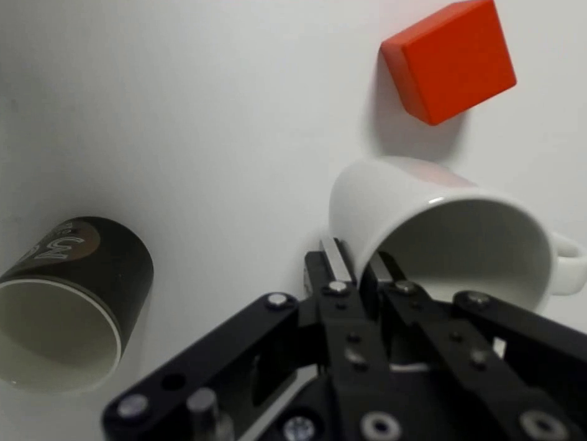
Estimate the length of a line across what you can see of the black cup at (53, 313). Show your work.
Actual span ≈ 11.9 cm
Edges: (23, 388), (93, 217)
Apparent span = √((93 - 23)² + (388 - 217)²) = 185 px
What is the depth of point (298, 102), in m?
0.285
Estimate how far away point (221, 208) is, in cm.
31.6
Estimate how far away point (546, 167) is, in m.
0.303
